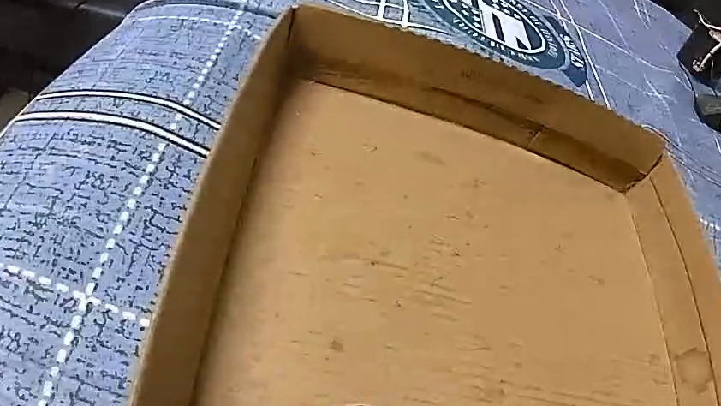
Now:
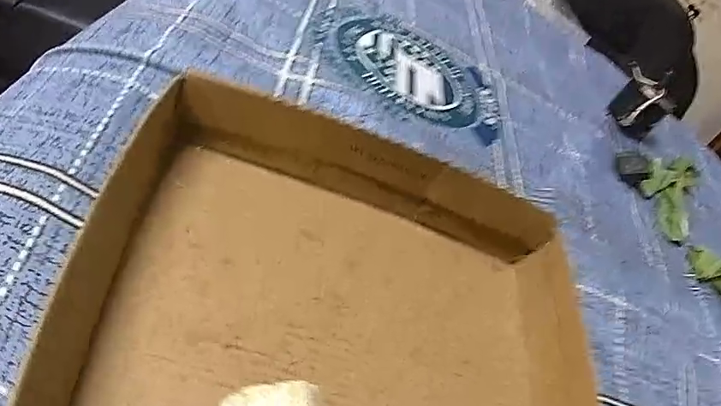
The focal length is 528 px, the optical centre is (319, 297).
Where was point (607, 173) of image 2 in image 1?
[690, 113]
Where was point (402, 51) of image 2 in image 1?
[482, 2]
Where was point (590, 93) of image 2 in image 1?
[659, 42]
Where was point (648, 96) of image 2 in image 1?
[716, 40]
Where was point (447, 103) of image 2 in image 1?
[534, 47]
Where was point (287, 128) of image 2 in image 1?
[403, 55]
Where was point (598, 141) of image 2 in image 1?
[676, 84]
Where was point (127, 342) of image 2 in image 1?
[265, 261]
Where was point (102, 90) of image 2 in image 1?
[204, 32]
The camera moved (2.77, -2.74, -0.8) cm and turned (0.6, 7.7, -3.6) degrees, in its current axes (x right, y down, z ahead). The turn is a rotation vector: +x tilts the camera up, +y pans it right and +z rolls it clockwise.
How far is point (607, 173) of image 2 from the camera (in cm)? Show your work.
Match in image 1: (690, 113)
Lens distortion: too large to triangulate
Estimated depth ≈ 40.8 cm
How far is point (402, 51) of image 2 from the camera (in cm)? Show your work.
Match in image 1: (482, 2)
Lens distortion: too large to triangulate
Estimated depth ≈ 36.6 cm
